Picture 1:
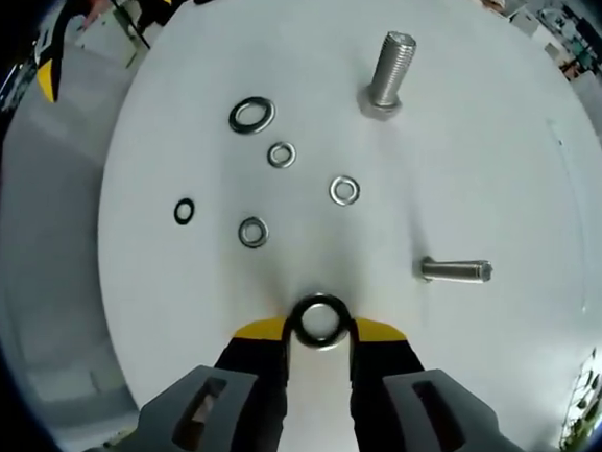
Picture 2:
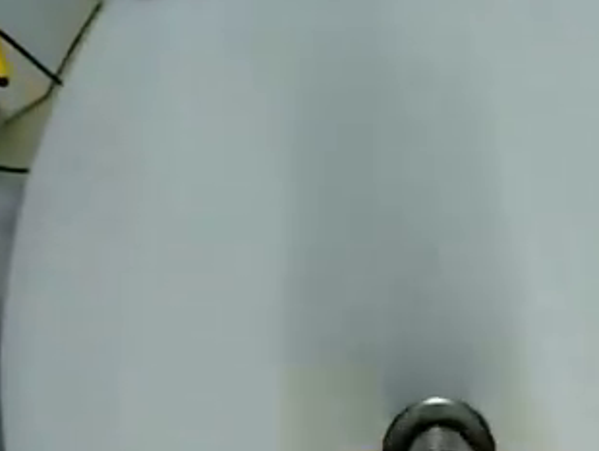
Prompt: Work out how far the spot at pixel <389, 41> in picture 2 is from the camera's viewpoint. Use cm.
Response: 20.3

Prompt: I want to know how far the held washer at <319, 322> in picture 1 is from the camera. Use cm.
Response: 12.3

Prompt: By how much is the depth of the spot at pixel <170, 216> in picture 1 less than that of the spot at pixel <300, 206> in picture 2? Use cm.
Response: 3.5

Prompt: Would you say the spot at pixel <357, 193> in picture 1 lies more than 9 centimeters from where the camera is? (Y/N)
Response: Y

